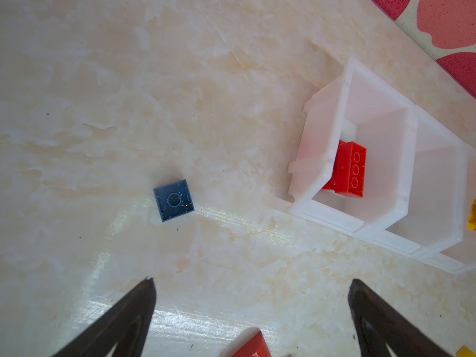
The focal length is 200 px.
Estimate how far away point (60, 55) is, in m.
0.195
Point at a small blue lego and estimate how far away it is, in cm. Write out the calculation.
Position in the image: (173, 194)
Endpoints: (169, 184), (178, 215)
Size in pixels = √((178 − 169)² + (215 − 184)²) = 32 px
True size ≈ 3.2 cm
Distance = focal length × true size ÷ size in pixels = 200 × 3.2 ÷ 32 = 20.0 cm
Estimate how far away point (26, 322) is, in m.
0.170
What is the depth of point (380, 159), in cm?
27.8
